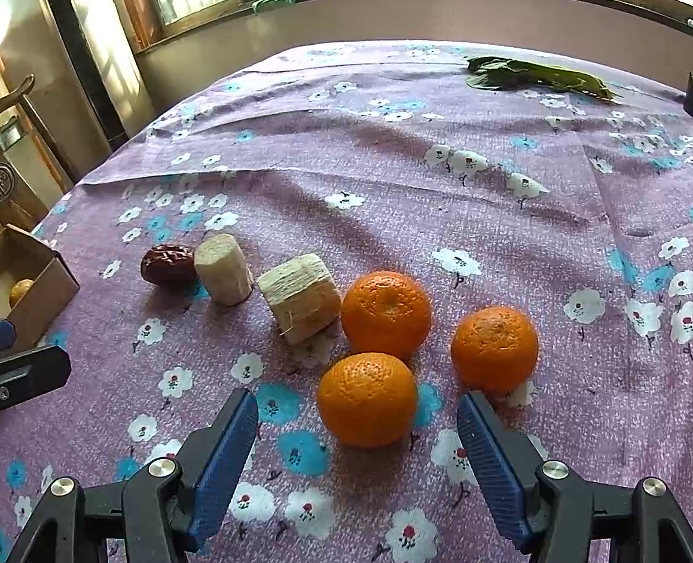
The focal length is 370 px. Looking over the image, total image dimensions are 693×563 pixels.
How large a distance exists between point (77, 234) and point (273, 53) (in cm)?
134.5

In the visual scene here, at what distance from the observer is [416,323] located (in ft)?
0.45

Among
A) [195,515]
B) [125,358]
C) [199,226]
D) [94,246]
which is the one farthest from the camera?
[94,246]

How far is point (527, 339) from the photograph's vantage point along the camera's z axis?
121 mm

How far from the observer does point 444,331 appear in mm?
155

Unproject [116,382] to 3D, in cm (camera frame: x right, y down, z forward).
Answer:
(-12.8, 5.4, 17.0)

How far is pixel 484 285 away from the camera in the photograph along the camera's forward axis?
16.6 cm

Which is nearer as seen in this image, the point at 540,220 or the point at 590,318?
the point at 590,318

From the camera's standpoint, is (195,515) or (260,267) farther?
(260,267)

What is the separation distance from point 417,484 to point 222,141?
0.37 m

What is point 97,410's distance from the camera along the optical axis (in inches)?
6.29

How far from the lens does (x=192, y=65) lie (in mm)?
1493

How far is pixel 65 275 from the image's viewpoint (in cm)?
22.6

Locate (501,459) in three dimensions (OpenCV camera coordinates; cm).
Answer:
(3.7, 4.3, 7.5)

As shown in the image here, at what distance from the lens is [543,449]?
11.2 cm

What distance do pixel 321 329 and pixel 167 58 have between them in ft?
6.64

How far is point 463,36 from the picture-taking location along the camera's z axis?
37.57 inches

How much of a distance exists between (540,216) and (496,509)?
0.565 ft

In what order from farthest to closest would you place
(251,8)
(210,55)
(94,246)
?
1. (210,55)
2. (251,8)
3. (94,246)

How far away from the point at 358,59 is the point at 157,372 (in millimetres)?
522

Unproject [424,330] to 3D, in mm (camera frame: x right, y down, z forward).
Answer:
(30, 19, 141)

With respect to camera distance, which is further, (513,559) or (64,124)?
(64,124)

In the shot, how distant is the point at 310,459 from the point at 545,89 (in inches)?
16.66
